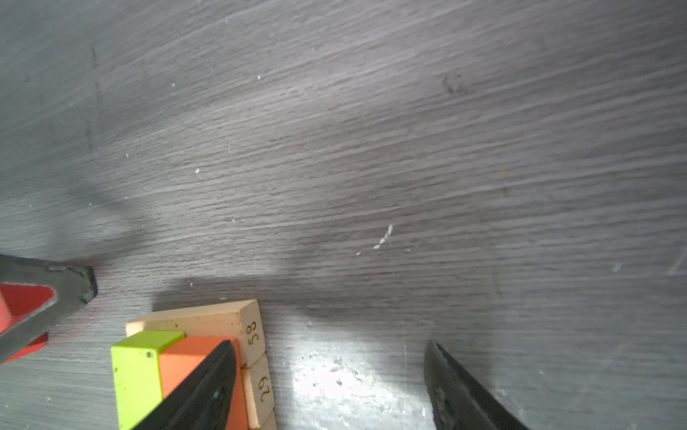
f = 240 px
Q1. Could you estimate how far the spot at [321, 140] is from the camera?
a: 0.16 m
b: 0.25 m
c: 0.11 m
A1. c

Q2. Could you estimate how far the spot at [134, 239] is from the camera?
a: 0.08 m
b: 0.15 m
A2. b

Q3. Could you estimate how far the spot at [500, 120] is from the camera?
a: 0.06 m
b: 0.09 m
A3. b

Q4. Could you estimate how far the spot at [93, 242] is from the camera?
a: 0.63 m
b: 1.26 m
c: 0.32 m
d: 0.16 m
A4. d

Q5. Could you estimate how far the spot at [510, 300] is from the camera?
a: 0.06 m
b: 0.09 m
A5. b

Q6. Could you estimate how far the spot at [188, 409] is from the camera?
a: 0.04 m
b: 0.06 m
c: 0.14 m
d: 0.09 m
A6. b

